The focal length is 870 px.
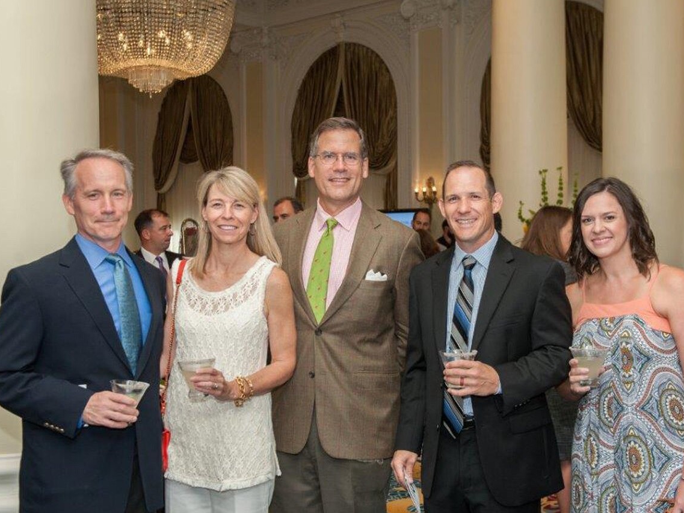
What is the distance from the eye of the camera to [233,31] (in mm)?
15596

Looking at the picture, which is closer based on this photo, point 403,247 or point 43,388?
point 43,388

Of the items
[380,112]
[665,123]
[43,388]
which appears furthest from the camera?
[380,112]

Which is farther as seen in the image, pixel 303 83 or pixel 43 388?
pixel 303 83

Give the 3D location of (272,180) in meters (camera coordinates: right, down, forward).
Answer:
(-1.20, -1.33, 15.21)

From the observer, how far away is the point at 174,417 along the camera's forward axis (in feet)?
9.55

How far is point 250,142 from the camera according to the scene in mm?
15499

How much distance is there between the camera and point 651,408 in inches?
110

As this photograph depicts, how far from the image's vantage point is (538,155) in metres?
7.30

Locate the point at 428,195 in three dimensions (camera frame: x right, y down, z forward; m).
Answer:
(1.26, -0.90, 12.75)

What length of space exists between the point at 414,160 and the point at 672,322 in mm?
10435

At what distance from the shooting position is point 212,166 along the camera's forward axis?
16.0 metres

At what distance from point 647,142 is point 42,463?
5543mm

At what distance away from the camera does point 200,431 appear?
9.39ft

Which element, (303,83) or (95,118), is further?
(303,83)

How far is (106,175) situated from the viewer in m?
2.56

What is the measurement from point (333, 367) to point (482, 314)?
59 cm

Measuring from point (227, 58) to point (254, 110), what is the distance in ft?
4.03

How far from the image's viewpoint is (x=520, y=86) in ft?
24.0

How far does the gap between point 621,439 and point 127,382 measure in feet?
5.17

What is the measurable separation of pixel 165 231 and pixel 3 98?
17.1 feet

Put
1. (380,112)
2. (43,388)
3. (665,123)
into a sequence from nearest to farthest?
(43,388), (665,123), (380,112)

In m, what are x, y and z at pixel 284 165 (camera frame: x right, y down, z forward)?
(-0.99, -1.58, 15.12)
